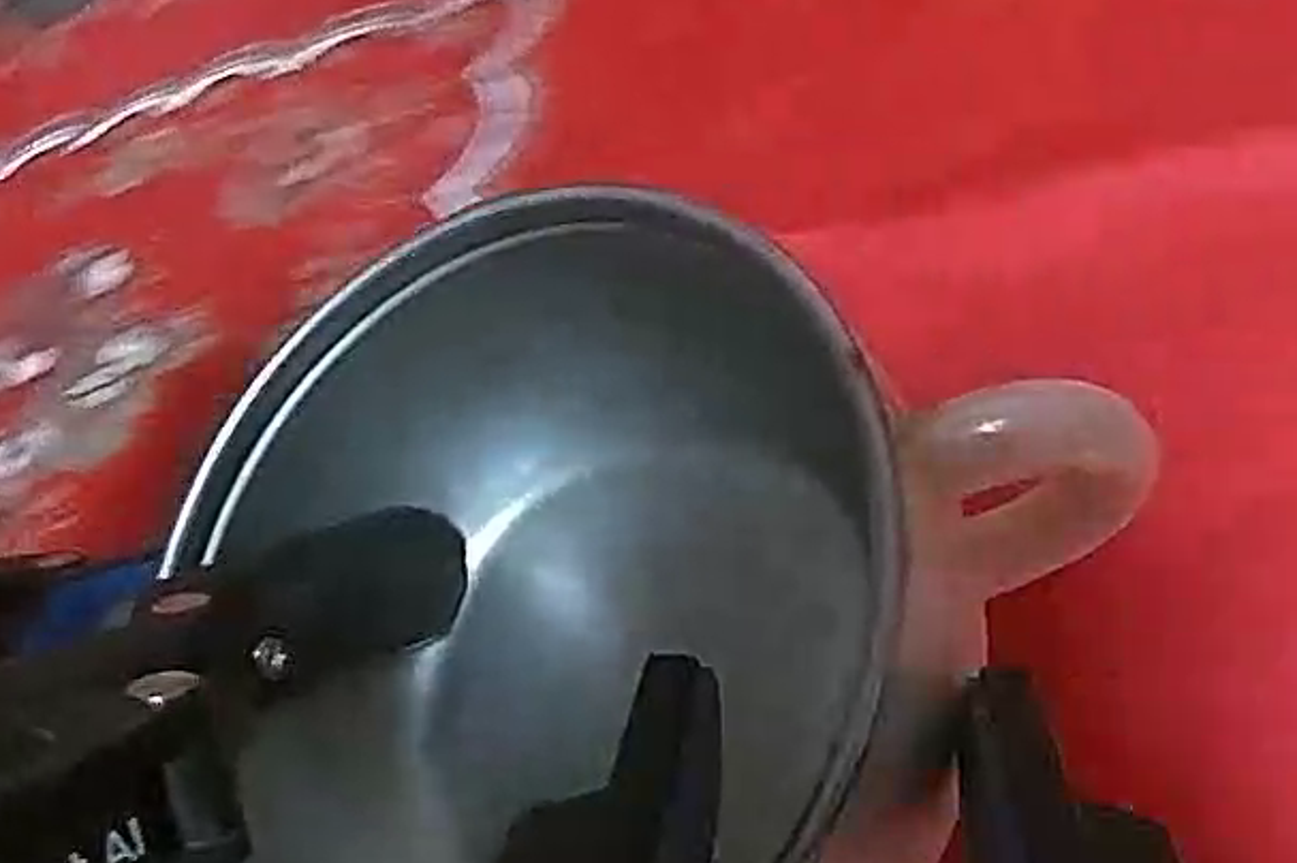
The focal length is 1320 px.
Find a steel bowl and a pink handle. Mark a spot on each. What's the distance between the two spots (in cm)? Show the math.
Steel bowl: at (665, 456), depth ≈ 16.9 cm
Pink handle: at (1069, 445), depth ≈ 15.8 cm
Offset across the image ≈ 5.0 cm
Depth offset = 16.9 - 15.8 = 1.1 cm
Distance = √(offset across the image² + depth offset²) = √(5.0² + 1.1²) = 5.1 cm
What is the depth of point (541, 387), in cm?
16.9
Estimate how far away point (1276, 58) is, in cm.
25.8
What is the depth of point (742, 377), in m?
0.157
